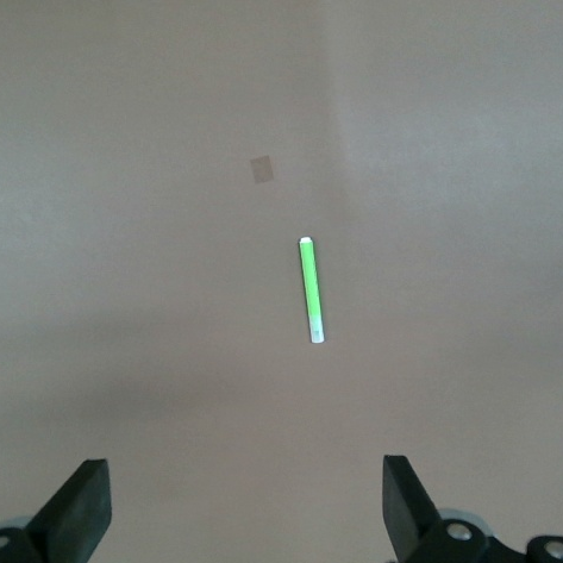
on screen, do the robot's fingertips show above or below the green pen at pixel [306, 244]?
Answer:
Below.
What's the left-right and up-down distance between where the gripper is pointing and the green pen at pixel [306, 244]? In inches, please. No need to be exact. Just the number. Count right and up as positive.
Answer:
(2, 3)
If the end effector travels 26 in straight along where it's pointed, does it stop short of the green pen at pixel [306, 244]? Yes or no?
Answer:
No.
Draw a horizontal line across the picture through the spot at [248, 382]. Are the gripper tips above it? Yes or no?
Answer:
No.
